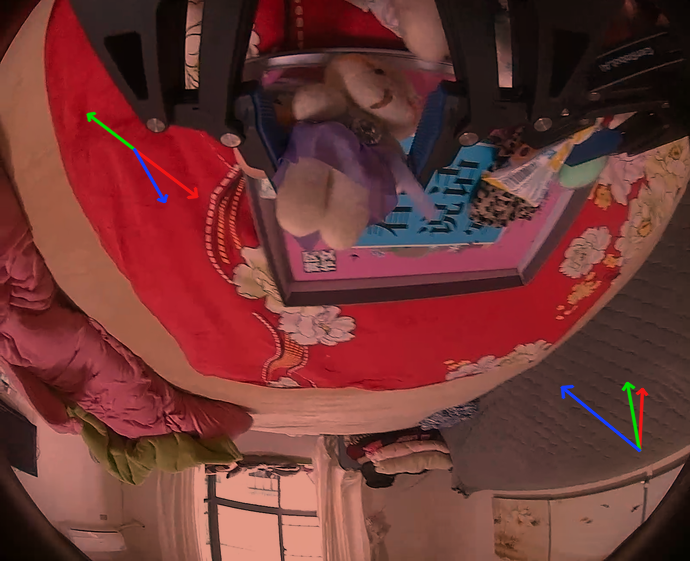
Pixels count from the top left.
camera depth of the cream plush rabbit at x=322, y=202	9.5 cm.
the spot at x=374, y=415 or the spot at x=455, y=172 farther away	The spot at x=374, y=415.
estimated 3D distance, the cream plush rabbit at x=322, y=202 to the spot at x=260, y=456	290.1 cm.
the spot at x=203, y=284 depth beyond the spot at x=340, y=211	17.5 cm.
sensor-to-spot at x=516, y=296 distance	34.3 cm.
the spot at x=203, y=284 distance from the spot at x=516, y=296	43.2 cm.
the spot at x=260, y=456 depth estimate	200.6 cm.
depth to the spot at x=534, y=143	12.1 cm.
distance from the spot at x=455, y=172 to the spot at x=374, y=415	103.4 cm.
